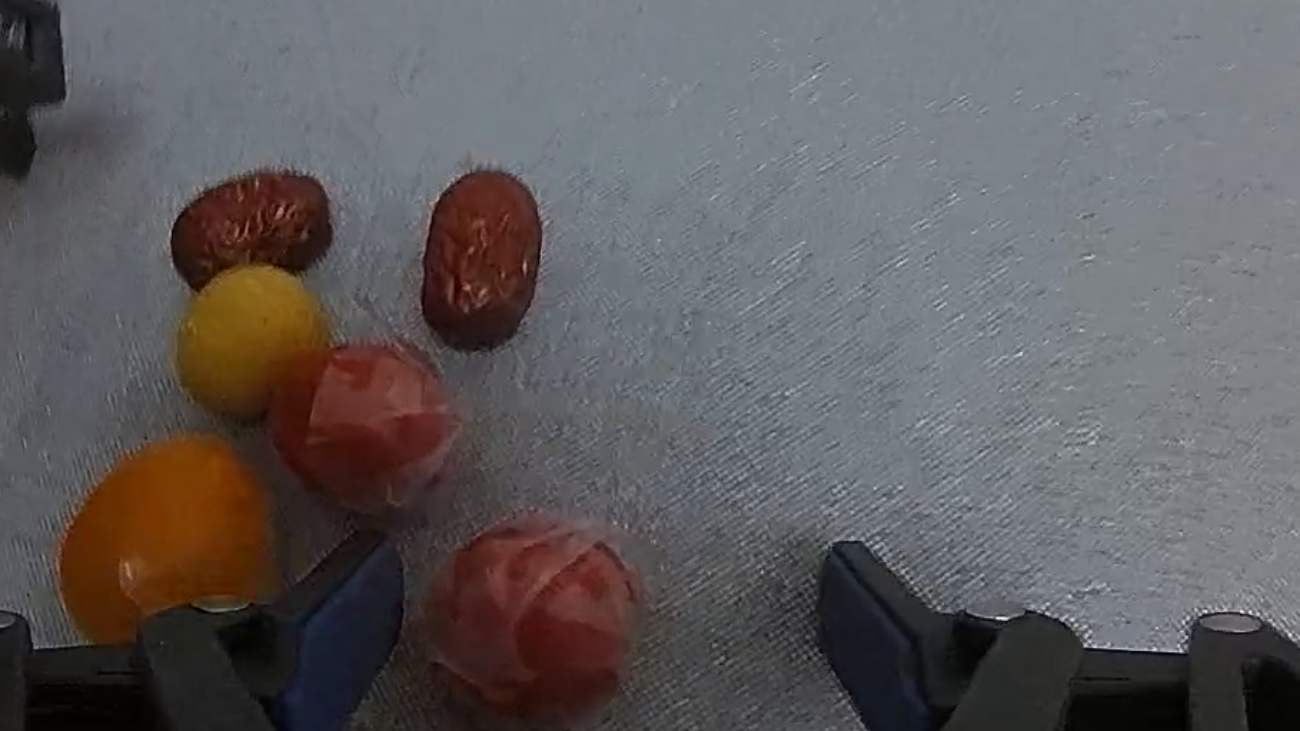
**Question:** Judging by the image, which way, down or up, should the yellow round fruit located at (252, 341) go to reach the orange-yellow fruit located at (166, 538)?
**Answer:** down

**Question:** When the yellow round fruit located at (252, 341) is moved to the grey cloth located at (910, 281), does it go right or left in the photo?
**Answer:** right

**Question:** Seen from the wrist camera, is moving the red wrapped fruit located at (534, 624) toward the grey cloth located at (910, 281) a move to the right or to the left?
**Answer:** right

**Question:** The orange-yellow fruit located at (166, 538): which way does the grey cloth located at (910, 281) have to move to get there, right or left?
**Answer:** left

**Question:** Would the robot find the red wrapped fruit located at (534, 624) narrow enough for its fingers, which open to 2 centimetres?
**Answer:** No.

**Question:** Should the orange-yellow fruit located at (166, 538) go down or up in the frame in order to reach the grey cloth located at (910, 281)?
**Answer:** up

